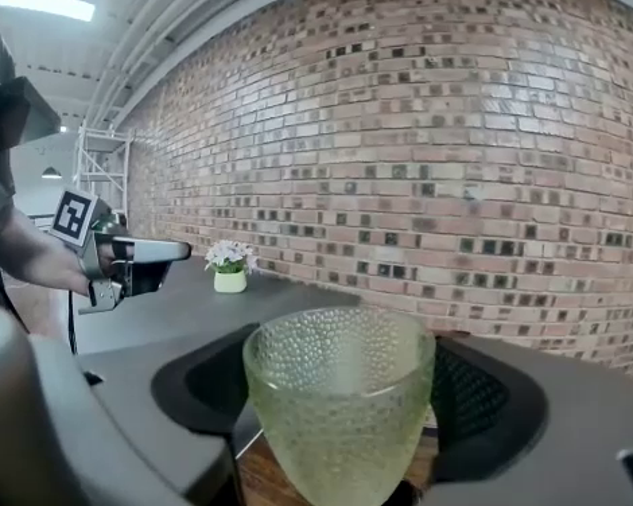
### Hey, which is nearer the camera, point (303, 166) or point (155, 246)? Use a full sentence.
Of point (303, 166) and point (155, 246), the lower depth value goes to point (155, 246).

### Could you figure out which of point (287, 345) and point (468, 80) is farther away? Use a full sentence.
When point (287, 345) and point (468, 80) are compared by camera distance, the farther is point (468, 80).

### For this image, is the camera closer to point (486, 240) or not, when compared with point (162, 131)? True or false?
True.

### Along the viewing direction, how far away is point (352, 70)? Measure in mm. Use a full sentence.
From where the picture was taken, point (352, 70) is about 614 mm away.

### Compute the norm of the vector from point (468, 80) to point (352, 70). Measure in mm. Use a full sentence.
A string stretched from point (468, 80) to point (352, 70) would measure 448 mm.

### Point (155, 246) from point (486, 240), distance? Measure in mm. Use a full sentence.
The 3D distance between point (155, 246) and point (486, 240) comes to 833 mm.

